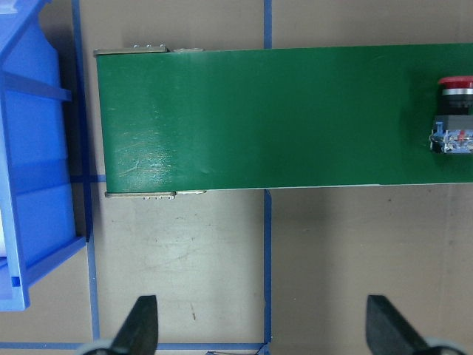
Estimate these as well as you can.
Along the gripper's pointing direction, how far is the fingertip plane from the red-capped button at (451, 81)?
8.6 in
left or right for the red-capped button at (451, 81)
right
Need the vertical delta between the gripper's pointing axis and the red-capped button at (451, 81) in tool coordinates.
up: 5.4 in
